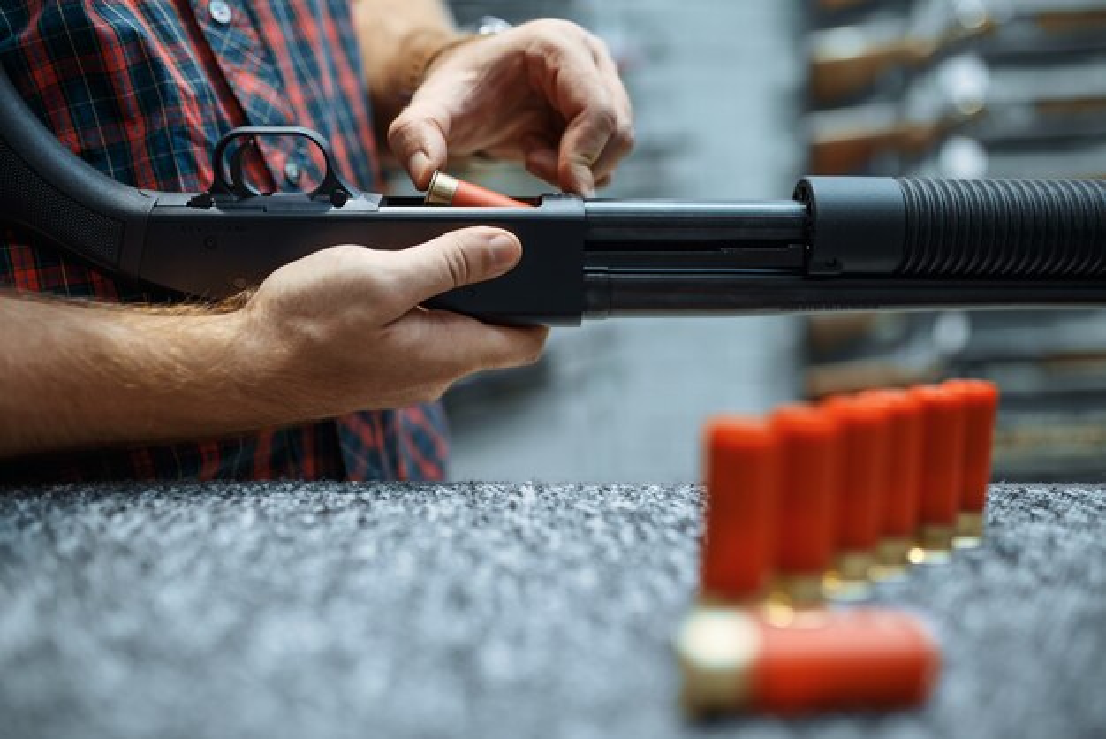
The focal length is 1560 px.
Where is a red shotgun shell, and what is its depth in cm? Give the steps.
Position in the image: (804, 662)
Edge pixels: (681, 662), (939, 662)
Size in the image = 939 - 681 = 258 px
Real size ~ 5.8 cm
Depth = focal length * real size / size in the image = 1560 * 5.8 / 258 = 35.1 cm
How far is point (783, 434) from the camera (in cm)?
38.4
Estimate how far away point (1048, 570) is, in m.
0.410
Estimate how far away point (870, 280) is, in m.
0.499
